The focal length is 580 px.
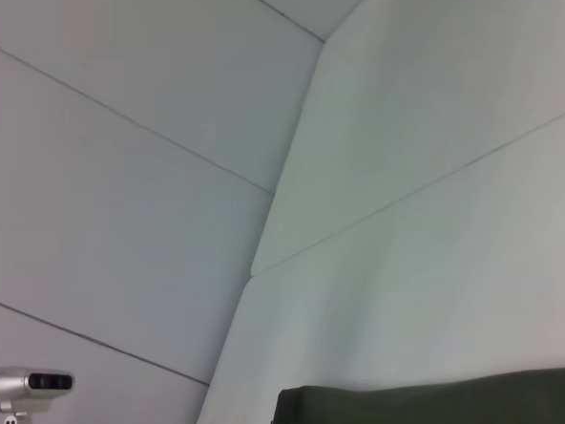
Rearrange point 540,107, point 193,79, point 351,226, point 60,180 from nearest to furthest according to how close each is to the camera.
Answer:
point 540,107, point 351,226, point 60,180, point 193,79

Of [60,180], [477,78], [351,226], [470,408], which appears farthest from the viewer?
[60,180]

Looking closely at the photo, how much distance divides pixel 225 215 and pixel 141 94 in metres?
0.290

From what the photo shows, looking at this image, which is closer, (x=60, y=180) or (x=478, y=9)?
(x=478, y=9)

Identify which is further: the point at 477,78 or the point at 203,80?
the point at 203,80

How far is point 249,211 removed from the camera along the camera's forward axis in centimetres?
118.0

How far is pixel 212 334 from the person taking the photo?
1072 mm

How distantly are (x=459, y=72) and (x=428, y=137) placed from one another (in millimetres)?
90

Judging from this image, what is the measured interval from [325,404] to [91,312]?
1.822ft

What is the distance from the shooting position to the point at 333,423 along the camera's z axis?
558 mm

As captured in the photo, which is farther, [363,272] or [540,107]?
[363,272]

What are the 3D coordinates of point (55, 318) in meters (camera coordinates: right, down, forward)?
(-0.376, 0.177, 0.966)

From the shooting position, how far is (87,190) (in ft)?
3.436

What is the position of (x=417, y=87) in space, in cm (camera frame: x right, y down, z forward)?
(18.6, -17.2, 80.2)

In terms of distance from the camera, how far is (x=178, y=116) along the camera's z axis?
1.170 metres

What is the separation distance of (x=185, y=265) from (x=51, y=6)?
55.7 cm

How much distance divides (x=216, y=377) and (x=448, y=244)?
576 mm

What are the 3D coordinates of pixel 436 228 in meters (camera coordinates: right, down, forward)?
(0.160, 0.017, 0.603)

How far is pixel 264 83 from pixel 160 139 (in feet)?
0.933

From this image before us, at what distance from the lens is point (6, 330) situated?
36.54 inches

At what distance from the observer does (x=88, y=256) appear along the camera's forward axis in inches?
39.99

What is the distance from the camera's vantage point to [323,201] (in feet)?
3.048

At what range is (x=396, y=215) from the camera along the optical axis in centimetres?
69.2
